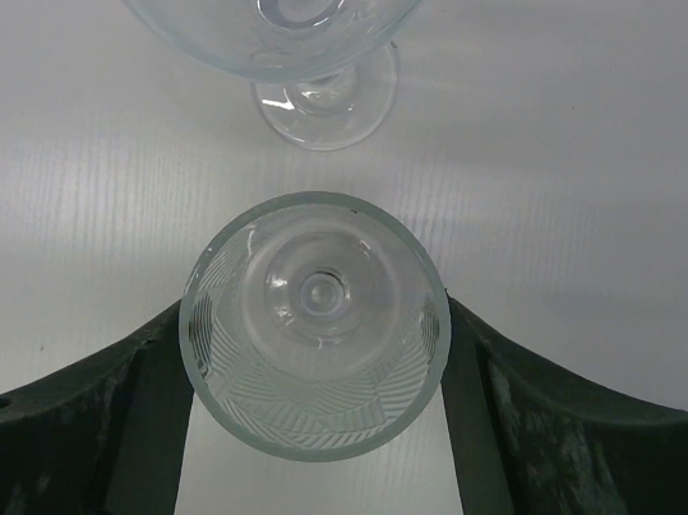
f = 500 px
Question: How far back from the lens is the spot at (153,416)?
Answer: 10.9 centimetres.

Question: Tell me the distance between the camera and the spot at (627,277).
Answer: 24.0 centimetres.

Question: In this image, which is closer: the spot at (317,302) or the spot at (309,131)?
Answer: The spot at (317,302).

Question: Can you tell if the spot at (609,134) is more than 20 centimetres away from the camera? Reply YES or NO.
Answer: YES.

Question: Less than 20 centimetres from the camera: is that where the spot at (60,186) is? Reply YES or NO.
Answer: NO.

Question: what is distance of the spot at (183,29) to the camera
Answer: 23.7 centimetres.

